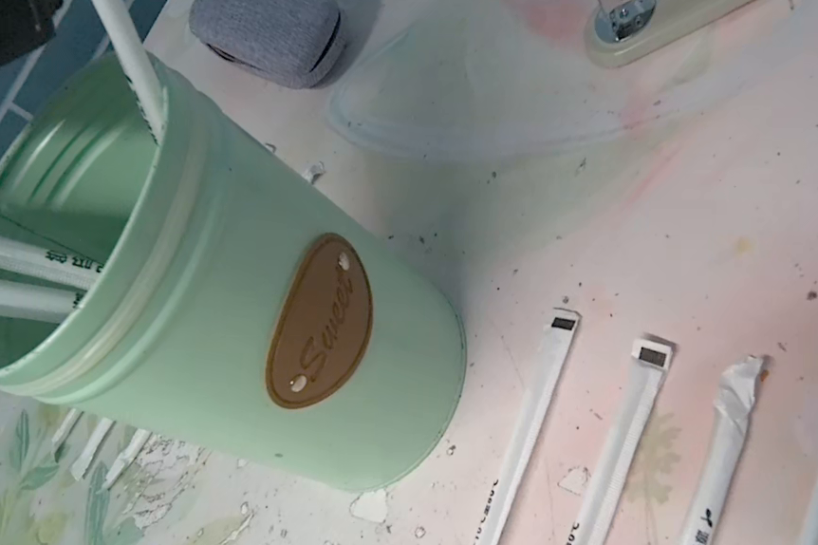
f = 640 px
In a depth map coloured red for near and blue for far, would the grey pouch at (263, 17) be bluer than the brown oval label at (326, 317)?
Yes
In the OpenGL convention, where the camera looks down the negative z axis, which object has a z value nearer to zero, the brown oval label at (326, 317) or the grey pouch at (263, 17)?
The brown oval label
